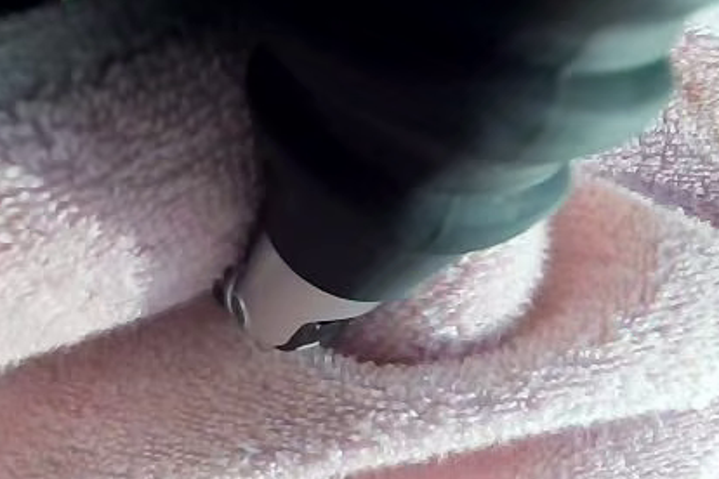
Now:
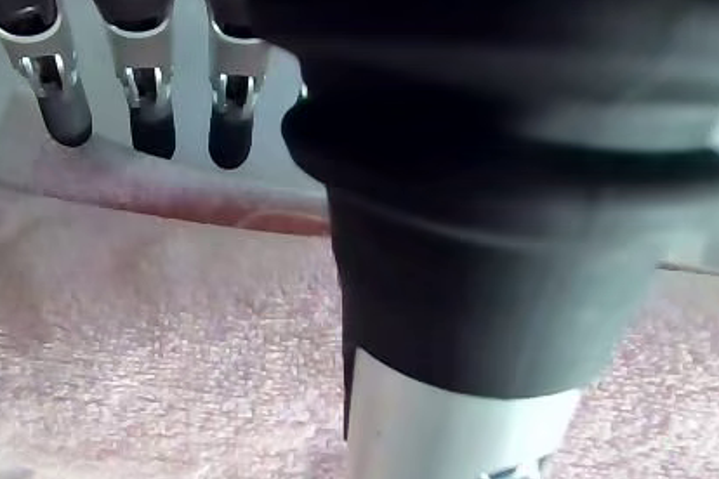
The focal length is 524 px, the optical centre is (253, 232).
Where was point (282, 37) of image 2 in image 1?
on the gripper
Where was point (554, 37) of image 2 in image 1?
on the gripper
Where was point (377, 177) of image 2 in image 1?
on the gripper
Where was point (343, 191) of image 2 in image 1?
on the gripper
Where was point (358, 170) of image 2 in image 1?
on the gripper
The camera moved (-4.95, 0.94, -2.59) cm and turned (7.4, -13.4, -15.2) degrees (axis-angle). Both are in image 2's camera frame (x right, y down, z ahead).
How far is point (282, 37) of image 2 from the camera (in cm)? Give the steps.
Same point in image 1: it moves with the camera, so can't triangulate
Estimated depth ≈ 6.8 cm
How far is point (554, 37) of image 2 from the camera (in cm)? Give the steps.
Same point in image 1: it moves with the camera, so can't triangulate
Estimated depth ≈ 5.0 cm
